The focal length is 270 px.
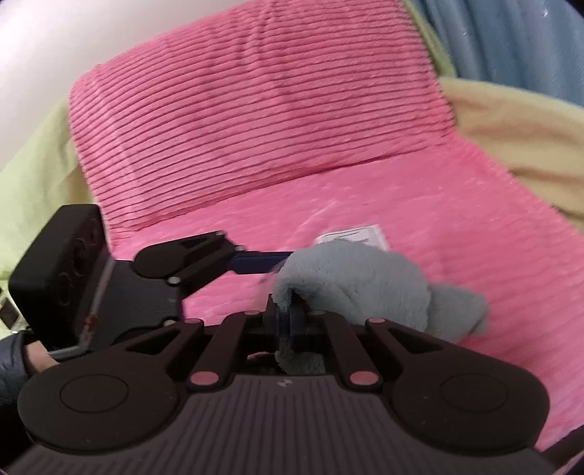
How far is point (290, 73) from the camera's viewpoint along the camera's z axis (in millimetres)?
488

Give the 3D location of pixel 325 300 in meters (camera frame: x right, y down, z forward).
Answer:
(0.019, 0.031, 0.125)

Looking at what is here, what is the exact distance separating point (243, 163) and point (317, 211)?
207mm

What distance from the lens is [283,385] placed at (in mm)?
54

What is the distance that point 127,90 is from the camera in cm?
47.8

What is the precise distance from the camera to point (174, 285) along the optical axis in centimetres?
17.7

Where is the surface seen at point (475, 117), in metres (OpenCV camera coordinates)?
(0.387, -0.235, 0.413)

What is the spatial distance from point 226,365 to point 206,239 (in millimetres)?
175

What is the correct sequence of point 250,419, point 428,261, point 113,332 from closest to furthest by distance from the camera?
point 250,419, point 113,332, point 428,261

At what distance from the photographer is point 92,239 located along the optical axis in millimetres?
148

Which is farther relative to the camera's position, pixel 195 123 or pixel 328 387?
pixel 195 123

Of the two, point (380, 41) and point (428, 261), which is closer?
point (428, 261)

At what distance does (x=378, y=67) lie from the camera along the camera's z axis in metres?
0.484

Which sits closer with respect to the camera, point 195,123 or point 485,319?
point 485,319

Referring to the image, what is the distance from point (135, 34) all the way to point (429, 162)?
870 mm

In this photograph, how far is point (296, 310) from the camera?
0.369 ft

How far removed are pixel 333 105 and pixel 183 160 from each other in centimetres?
33.6

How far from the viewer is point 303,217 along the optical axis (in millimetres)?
426

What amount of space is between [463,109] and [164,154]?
65.9cm

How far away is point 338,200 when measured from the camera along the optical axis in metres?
0.437

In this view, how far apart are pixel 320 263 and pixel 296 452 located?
113mm

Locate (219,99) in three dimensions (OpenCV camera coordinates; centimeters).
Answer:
(-13.2, -27.3, 49.8)

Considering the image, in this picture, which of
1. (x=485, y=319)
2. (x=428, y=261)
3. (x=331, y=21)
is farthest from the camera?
(x=331, y=21)
